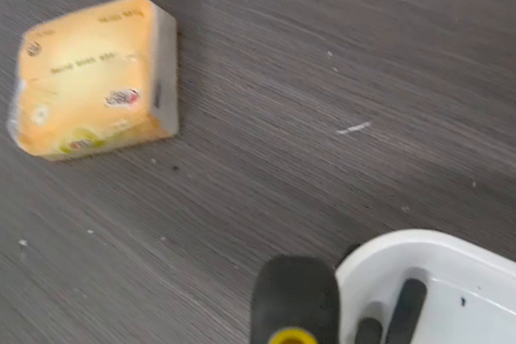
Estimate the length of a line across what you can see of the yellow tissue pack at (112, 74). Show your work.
True size ≈ 13.7 cm
Opposite edges: (14, 95), (176, 62)
Size in the image = sqrt((176 - 14)^2 + (95 - 62)^2) = 165 px
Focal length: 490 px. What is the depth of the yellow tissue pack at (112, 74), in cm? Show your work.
Distance from the camera = focal length * true size / size in the image = 490 * 13.7 / 165 = 40.7 cm
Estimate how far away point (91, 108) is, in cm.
36.2
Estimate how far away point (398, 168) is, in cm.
31.2
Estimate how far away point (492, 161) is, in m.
0.293
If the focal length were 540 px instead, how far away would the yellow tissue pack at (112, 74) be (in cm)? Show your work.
Distance from the camera = focal length * true size / size in the image = 540 * 13.7 / 165 = 44.8 cm
